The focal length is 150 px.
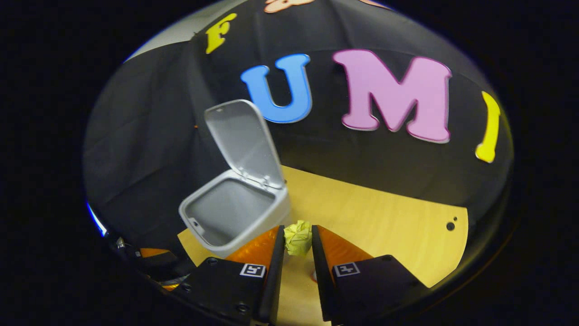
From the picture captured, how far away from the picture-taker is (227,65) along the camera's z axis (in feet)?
1.450

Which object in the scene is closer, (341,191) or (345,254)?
(345,254)

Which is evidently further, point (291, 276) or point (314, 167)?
point (314, 167)

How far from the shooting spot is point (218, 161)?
76.7cm

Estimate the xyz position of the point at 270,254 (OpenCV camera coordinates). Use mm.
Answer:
(-14, 73, 87)

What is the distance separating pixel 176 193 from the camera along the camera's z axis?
0.913m

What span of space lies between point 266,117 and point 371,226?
668 mm

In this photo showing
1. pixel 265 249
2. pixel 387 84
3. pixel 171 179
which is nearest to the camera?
pixel 265 249

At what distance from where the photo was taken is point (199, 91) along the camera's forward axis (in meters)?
0.489

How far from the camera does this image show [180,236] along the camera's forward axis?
48.4 centimetres

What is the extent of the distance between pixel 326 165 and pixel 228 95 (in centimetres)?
60.8

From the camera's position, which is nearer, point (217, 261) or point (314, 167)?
point (217, 261)

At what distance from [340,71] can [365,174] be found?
1.557 feet

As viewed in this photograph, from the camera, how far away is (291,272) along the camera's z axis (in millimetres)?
326

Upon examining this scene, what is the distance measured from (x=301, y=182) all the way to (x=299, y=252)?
0.584 metres

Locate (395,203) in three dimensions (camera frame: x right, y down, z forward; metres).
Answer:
(0.428, 0.173, 0.461)

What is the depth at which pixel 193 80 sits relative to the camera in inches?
17.35

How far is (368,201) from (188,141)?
948 mm

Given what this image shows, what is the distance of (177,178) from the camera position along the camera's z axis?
811mm

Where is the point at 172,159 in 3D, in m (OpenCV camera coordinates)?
(-0.764, -0.052, 0.703)

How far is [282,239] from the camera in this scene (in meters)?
0.116

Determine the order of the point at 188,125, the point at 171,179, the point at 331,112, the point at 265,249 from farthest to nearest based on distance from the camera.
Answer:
the point at 171,179
the point at 188,125
the point at 331,112
the point at 265,249

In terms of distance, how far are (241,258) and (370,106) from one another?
1.647ft
